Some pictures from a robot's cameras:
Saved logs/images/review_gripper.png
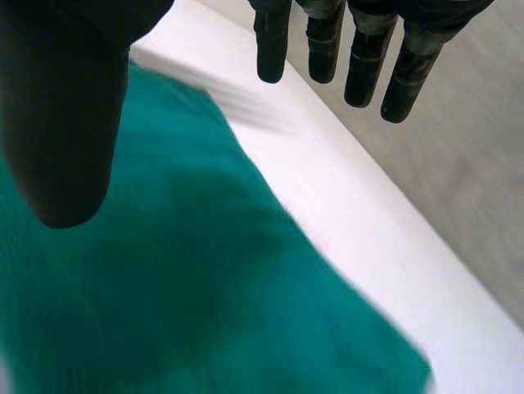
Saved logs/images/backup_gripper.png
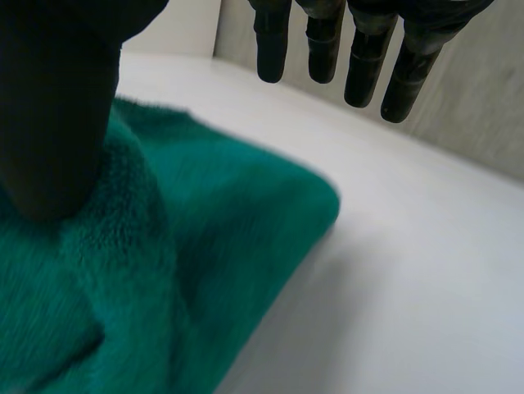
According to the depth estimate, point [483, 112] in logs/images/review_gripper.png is 55.6 cm from the camera.
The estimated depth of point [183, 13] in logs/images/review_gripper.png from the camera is 65.0 cm.
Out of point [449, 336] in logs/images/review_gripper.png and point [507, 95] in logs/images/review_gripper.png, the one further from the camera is point [507, 95] in logs/images/review_gripper.png.
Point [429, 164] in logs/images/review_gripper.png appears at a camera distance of 61.4 cm.
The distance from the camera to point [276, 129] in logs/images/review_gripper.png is 51.1 cm.
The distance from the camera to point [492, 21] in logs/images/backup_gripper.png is 50.4 cm.
